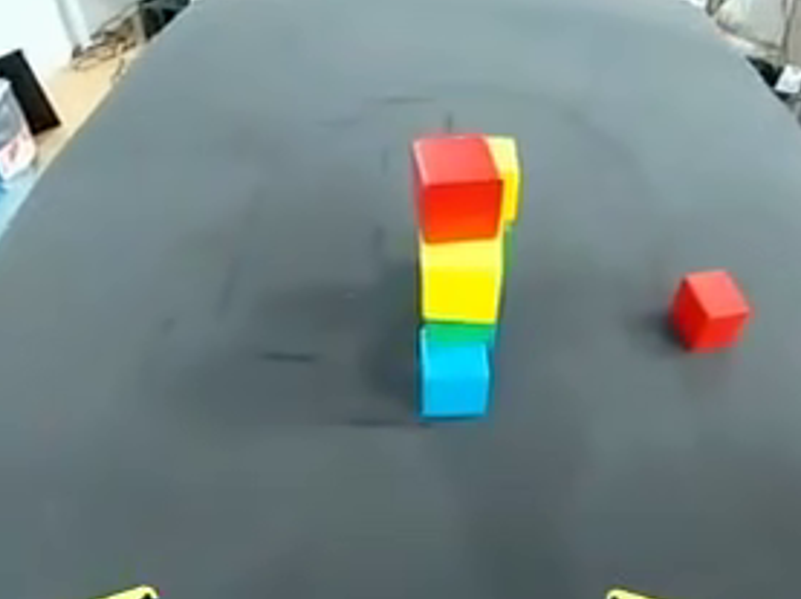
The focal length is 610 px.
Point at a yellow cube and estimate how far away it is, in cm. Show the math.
Pixel: (461, 276)
Endpoints: (420, 279), (501, 279)
Span in the image = 501 - 420 = 81 px
True span ≈ 3.1 cm
Depth = focal length × true span / span in the image = 610 × 3.1 / 81 = 23.3 cm
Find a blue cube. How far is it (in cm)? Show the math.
Pixel: (455, 366)
Endpoints: (455, 342), (455, 415)
Span in the image = 415 - 342 = 73 px
True span ≈ 3.5 cm
Depth = focal length × true span / span in the image = 610 × 3.5 / 73 = 29.2 cm
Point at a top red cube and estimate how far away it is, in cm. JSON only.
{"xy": [455, 175], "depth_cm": 21.0}
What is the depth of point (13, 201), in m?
1.094
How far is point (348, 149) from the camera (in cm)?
42.7
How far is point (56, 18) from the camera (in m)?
2.246
